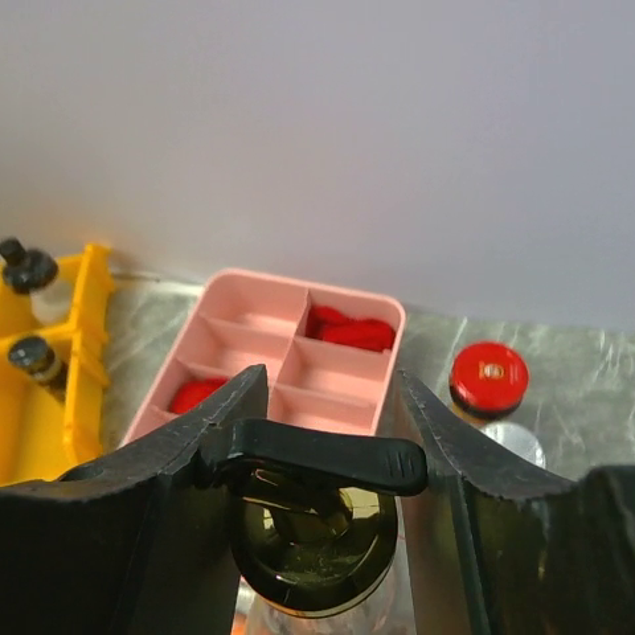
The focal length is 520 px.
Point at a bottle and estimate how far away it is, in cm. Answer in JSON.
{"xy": [32, 270], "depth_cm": 60.1}
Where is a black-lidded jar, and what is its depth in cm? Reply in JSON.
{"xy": [32, 356], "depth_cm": 54.4}
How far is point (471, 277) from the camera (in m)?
0.591
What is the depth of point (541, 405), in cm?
57.6
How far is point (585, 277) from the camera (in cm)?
55.7
